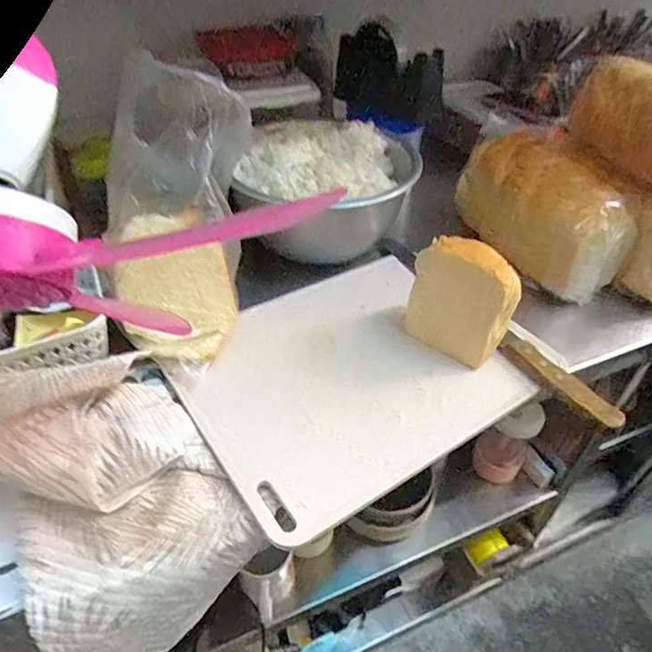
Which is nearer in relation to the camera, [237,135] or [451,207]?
[237,135]

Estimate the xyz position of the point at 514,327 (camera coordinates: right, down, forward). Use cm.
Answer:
(20.9, 0.2, 56.2)

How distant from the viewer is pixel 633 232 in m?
0.566

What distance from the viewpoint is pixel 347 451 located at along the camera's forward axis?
1.438ft

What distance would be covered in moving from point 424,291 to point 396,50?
0.337 metres

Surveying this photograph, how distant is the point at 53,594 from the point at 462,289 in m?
0.407

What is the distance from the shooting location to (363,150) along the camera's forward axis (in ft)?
2.093

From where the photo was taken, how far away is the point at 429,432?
1.512 feet

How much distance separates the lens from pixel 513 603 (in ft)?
3.816

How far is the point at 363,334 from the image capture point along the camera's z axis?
55.4 cm

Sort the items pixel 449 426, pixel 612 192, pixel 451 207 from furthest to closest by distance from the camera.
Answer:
pixel 451 207 > pixel 612 192 > pixel 449 426

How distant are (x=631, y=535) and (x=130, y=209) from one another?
4.643ft

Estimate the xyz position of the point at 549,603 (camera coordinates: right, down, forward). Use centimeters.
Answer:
(52.2, 64.9, 117.4)

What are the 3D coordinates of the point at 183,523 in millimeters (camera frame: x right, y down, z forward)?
(-110, 152, 388)

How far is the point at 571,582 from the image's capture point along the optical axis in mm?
1208

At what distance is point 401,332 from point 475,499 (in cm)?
44.9

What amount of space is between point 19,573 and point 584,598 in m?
1.260

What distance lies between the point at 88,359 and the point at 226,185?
0.228 m

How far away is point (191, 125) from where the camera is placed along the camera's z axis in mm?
472

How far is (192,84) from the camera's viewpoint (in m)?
0.454

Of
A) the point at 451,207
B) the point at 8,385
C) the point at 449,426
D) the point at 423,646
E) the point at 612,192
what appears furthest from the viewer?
the point at 423,646

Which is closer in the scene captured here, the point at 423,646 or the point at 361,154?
the point at 361,154

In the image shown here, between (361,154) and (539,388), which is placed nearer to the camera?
(539,388)
